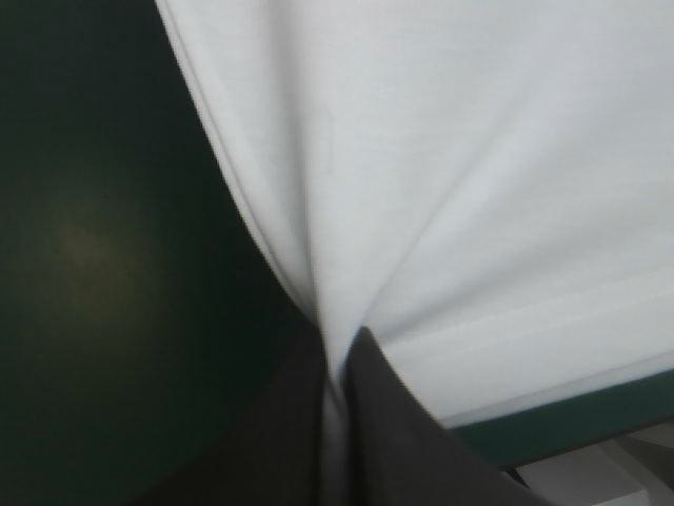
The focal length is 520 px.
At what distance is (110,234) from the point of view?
0.647 feet

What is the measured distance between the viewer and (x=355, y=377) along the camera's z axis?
0.092m

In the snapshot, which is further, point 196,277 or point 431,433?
point 196,277

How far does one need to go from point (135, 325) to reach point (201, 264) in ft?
0.112

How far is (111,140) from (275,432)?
153 mm

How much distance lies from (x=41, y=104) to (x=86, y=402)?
112 millimetres

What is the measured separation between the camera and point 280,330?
0.663ft

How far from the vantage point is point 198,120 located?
7.63 inches

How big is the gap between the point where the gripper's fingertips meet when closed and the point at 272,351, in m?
0.087

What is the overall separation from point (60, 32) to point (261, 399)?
16.7cm

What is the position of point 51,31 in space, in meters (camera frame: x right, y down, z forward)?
(-0.101, -0.070, 0.189)

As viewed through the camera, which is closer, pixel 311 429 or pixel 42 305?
pixel 311 429

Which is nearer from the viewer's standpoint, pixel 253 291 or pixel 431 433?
pixel 431 433

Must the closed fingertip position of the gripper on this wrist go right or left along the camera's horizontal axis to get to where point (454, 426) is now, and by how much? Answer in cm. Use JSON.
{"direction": "right", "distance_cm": 4.1}

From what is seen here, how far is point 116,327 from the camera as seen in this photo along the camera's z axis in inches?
7.87

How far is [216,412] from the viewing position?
203 mm

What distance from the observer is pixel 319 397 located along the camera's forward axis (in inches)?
3.52

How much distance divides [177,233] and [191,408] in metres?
0.068

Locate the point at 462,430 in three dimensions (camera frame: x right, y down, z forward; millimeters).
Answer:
(47, 74, 190)

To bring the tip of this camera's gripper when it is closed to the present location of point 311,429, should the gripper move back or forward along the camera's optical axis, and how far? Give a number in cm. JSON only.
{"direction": "back", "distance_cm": 4.2}

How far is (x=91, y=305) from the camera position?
199 millimetres

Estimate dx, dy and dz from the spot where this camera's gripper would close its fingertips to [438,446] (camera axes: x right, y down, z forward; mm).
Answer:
(13, -2, -48)

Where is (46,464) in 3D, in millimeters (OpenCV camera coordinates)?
(-110, 91, 202)

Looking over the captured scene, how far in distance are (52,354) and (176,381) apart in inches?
1.87

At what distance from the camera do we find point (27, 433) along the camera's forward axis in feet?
0.659
